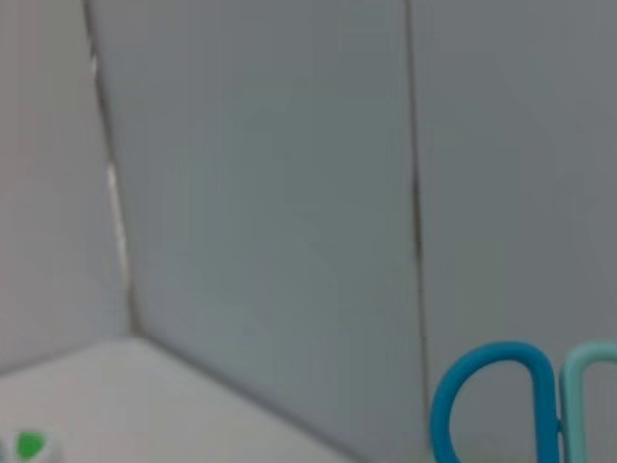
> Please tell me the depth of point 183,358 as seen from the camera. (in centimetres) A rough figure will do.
Point 183,358 sits about 79 centimetres away.
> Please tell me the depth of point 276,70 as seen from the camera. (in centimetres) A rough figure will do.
Point 276,70 sits about 57 centimetres away.
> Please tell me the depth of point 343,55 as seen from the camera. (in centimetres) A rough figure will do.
Point 343,55 sits about 52 centimetres away.
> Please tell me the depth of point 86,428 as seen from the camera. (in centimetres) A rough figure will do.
Point 86,428 sits about 68 centimetres away.
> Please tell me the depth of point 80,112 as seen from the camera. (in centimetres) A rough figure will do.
Point 80,112 sits about 79 centimetres away.
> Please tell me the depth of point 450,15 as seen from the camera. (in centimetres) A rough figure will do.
Point 450,15 sits about 44 centimetres away.
